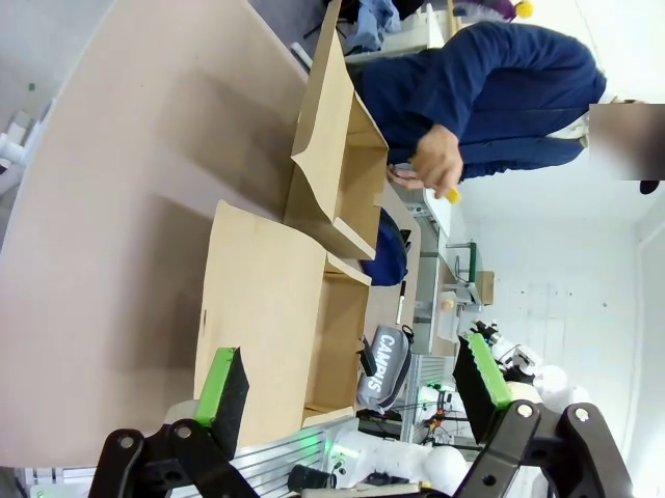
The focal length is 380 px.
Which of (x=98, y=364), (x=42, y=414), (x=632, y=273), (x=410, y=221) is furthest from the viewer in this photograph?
(x=632, y=273)

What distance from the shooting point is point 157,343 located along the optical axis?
36.3 centimetres

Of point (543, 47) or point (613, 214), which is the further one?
point (613, 214)

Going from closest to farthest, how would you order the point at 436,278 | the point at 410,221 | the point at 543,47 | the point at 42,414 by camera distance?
the point at 42,414, the point at 543,47, the point at 410,221, the point at 436,278

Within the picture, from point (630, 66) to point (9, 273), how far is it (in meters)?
3.069

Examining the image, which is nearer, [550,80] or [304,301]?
[304,301]

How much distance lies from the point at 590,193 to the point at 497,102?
2.807m

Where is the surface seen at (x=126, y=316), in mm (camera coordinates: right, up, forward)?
(-202, -61, 329)

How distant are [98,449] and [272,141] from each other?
460 millimetres

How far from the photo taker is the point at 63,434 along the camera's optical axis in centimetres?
25.3

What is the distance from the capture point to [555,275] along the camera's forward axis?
3.203m

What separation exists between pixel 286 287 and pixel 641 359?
374.5cm

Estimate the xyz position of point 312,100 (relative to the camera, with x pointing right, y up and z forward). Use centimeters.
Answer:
(-2.2, 17.1, 39.2)

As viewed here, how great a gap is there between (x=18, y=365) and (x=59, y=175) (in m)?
0.165

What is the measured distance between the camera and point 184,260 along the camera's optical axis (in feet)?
1.305

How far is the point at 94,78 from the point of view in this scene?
27.5cm

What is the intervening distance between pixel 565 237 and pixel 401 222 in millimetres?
3014

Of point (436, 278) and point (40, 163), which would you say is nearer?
point (40, 163)

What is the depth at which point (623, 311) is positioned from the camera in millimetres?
2787

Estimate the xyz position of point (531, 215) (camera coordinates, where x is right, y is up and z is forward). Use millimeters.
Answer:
(1964, 388, 3360)

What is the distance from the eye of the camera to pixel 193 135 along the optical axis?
0.400 m

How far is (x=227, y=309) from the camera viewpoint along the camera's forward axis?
1.132 feet

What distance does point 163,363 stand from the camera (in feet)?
1.212
